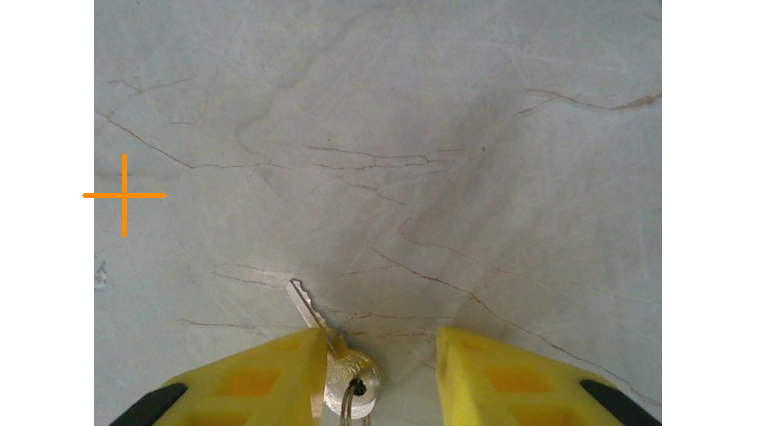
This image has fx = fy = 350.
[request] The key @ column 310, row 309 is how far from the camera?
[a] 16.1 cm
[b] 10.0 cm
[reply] b
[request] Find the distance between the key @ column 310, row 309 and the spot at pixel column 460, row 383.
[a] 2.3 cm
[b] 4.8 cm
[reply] b
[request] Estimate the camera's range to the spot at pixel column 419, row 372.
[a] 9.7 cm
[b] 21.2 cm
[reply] a
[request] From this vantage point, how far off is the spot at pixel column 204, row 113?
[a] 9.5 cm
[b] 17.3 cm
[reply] a
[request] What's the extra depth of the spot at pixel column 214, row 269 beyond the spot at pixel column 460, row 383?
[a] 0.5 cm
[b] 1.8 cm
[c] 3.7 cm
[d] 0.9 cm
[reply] c
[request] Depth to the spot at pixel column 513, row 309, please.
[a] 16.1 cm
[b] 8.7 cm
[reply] b
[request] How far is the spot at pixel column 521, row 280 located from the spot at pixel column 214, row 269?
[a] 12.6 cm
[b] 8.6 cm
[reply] b
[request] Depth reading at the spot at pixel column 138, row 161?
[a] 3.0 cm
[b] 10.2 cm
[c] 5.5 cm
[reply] b
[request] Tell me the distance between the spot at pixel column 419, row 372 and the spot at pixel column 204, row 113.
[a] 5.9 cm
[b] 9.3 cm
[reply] b
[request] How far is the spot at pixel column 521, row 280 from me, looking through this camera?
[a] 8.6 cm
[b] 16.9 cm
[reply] a
